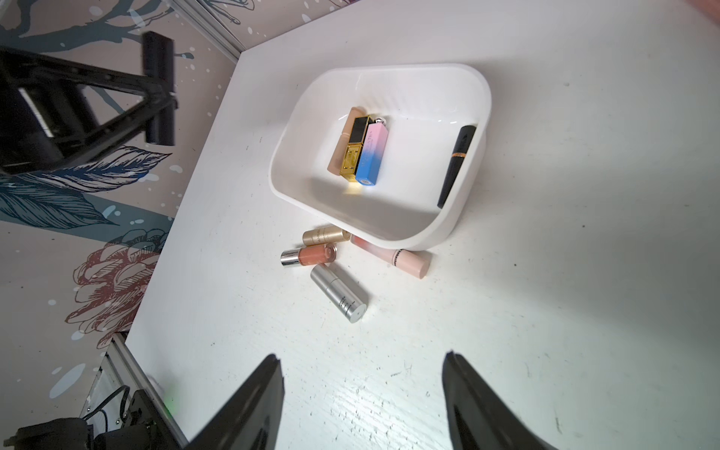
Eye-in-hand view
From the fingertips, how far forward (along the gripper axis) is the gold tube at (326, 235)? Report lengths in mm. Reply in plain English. The gold tube at (326, 235) is 205 mm ahead.
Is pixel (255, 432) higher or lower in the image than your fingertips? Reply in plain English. Pixel (255, 432) is lower in the image.
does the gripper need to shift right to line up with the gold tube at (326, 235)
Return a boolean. False
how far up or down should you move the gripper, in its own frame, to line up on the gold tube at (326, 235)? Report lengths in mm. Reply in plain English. You'd move 62 mm down.
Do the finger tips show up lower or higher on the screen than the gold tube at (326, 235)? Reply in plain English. The finger tips are lower in the photo.
